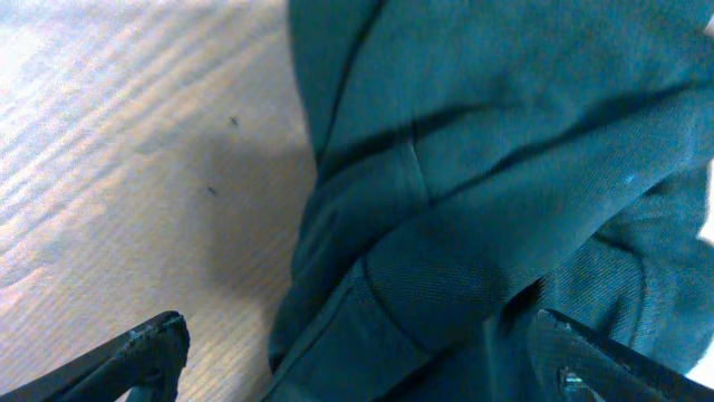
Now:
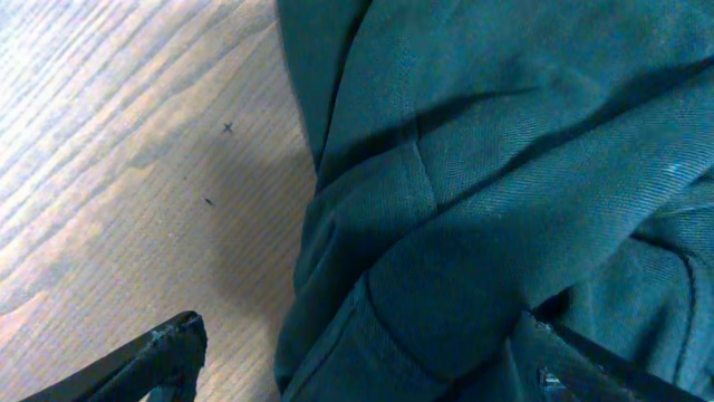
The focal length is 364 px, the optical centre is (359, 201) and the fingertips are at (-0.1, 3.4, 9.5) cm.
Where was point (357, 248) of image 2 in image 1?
[355, 236]
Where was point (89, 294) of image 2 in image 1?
[88, 272]
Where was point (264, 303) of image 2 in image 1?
[260, 287]
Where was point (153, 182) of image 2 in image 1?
[158, 168]
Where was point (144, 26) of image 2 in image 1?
[157, 20]
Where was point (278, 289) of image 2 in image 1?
[274, 275]
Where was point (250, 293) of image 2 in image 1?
[247, 277]
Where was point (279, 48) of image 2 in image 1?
[288, 51]
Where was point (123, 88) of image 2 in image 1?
[135, 78]
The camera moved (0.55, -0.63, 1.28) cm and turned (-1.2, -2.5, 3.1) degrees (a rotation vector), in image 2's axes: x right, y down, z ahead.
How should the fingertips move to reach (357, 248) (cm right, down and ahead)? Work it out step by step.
Match in image 1: (355, 236)
Lens distortion: small
Corrected for the turn = (355, 236) rotated by (1.2, 2.5, -3.1) degrees = (373, 228)
Shift in y = 228 − 248 = -20 px
Pixels from centre = 228 − 201 = 27 px
Depth = (focal length × move down − pixels from centre × move ahead) / shift = (364 × (-0.63) − 27 × 1.28) / (-20) = (-229.32 − 34.56) / (-20) = -263.88 / (-20) = 13.2 cm
Right of the camera = (x − centre x) × depth / focal length = (357 − 359) × 13.2 / 364 = -0.1 cm
Down from the camera = (y − centre y) × depth / focal length = (248 − 201) × 13.2 / 364 = 1.7 cm
From the fingertips = (right, down, depth) − fingertips = (-0.1, 1.7, 13.2) − (-0.1, 3.4, 9.5) = (0.0, -1.7, 3.7) cm
Is that point where the fingertips would close? no
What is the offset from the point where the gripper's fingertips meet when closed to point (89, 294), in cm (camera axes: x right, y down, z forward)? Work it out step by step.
Match in image 1: (88, 272)
Lens distortion: small
Corrected for the turn = (88, 272) rotated by (1.2, 2.5, -3.1) degrees = (117, 276)
Shift in x = 117 − 89 = 28 px
Pixels from centre = 117 − 359 = -242 px
Depth = (focal length × move right − pixels from centre × move ahead) / shift = (364 × 0.55 − (-242) × 1.28) / 28 = (200.2 − (-309.76)) / 28 = 509.96 / 28 = 18.2 cm
Right of the camera ≈ -13.7 cm
Down from the camera ≈ 4.7 cm
From the fingertips = (right, down, depth) − fingertips = (-13.7, 4.7, 18.2) − (-0.1, 3.4, 9.5) = (-13.6, 1.3, 8.7) cm
Is that point where the fingertips would close? no
